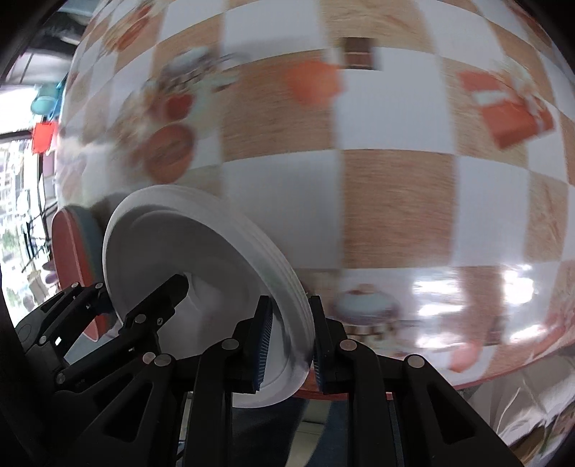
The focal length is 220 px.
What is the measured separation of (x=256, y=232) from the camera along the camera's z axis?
0.228ft

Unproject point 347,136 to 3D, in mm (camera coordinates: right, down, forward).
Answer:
(28, -52, 95)

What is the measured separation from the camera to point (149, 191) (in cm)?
7.0

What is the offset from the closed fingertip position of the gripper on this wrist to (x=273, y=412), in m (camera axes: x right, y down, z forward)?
(-0.026, 0.219, 0.140)

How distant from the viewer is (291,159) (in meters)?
0.105

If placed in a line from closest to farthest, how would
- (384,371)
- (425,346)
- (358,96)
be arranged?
(384,371) < (358,96) < (425,346)

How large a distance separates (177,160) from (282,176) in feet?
0.236

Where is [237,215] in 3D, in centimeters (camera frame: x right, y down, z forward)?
(-1.7, -1.0, 6.9)

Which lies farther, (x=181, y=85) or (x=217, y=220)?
(x=181, y=85)

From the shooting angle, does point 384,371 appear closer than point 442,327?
Yes

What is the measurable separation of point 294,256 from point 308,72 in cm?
10.1

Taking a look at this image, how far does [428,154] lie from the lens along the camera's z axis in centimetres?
8.7

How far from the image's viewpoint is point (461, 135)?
0.078 m

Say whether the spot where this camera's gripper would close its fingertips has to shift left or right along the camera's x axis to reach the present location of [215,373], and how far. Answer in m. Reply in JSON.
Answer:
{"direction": "left", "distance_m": 0.025}

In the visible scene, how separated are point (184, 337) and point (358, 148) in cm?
16.4

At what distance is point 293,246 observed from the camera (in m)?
0.118

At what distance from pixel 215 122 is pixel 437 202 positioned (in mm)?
128

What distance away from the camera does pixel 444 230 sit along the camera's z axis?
9.5 centimetres

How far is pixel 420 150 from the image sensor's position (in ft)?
0.287

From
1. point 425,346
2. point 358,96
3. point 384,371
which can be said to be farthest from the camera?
point 425,346

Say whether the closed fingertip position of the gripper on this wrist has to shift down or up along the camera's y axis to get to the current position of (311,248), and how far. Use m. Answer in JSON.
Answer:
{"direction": "up", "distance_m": 0.035}

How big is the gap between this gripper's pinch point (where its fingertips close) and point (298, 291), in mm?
57

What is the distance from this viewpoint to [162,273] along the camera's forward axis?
0.421 ft

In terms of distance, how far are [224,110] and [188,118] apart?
2.7 centimetres

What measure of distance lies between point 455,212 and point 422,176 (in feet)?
0.088

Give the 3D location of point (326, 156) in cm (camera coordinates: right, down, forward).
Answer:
(1.8, -4.3, 10.1)
